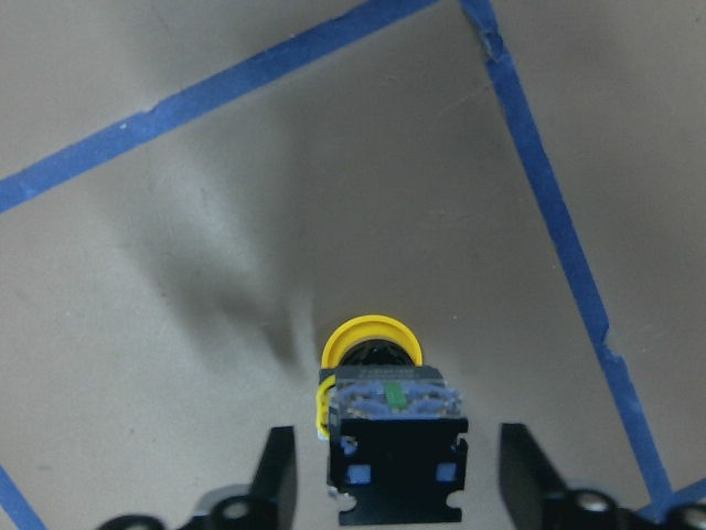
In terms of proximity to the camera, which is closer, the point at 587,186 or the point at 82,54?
the point at 82,54

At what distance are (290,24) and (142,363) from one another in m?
0.137

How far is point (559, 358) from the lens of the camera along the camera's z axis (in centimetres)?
21.1

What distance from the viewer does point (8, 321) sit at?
19.0cm

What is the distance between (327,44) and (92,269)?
4.66 inches

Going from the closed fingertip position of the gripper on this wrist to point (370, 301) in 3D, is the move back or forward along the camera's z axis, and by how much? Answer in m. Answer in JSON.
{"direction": "forward", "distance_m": 0.040}

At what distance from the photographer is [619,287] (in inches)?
8.16

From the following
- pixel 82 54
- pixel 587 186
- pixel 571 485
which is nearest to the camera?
pixel 82 54

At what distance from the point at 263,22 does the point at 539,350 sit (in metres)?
0.164

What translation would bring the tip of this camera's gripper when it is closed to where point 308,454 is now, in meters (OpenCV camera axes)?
(-0.032, 0.020, 0.050)

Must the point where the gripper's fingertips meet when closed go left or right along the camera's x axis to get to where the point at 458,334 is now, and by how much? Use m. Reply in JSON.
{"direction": "right", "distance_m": 0.029}

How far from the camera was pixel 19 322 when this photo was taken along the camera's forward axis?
0.191m

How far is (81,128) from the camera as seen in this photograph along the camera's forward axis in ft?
0.588

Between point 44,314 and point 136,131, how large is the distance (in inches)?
3.01

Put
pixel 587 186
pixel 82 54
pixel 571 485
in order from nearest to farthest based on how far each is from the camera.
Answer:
1. pixel 82 54
2. pixel 587 186
3. pixel 571 485

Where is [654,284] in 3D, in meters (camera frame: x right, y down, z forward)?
(0.122, 0.007, 0.208)

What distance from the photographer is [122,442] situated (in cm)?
20.3

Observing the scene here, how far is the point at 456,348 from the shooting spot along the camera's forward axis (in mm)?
207

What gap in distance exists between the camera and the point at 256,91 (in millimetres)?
182

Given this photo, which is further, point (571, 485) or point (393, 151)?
point (571, 485)

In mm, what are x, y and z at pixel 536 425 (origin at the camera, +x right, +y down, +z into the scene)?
(76, 67, 216)

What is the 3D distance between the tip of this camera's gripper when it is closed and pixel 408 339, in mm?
49

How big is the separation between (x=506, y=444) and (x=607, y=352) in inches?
3.73

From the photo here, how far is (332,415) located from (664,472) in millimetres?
177

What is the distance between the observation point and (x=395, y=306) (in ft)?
0.660

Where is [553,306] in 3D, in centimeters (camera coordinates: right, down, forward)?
(7.9, 1.6, 20.6)
